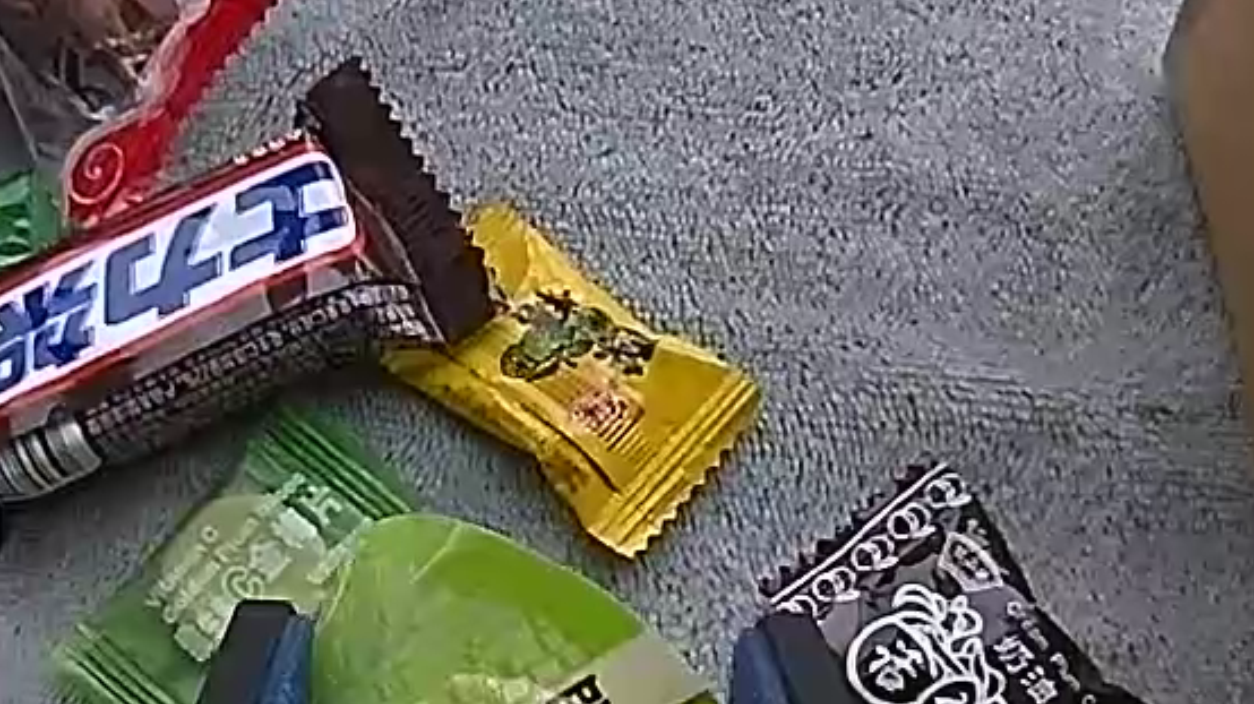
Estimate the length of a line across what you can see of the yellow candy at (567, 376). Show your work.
Actual size ≈ 2.3 cm
Endpoints: (517, 447), (621, 302)
Size in pixels = √((621 − 517)² + (447 − 302)²) = 178 px
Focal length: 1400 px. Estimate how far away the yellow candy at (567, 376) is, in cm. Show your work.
Depth = focal length × actual size ÷ size in pixels = 1400 × 2.3 ÷ 178 = 18.1 cm
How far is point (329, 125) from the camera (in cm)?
18.4
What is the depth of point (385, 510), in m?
0.172
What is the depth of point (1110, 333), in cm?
17.7
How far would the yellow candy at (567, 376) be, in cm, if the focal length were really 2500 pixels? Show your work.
Depth = focal length × actual size ÷ size in pixels = 2500 × 2.3 ÷ 178 = 32.3 cm
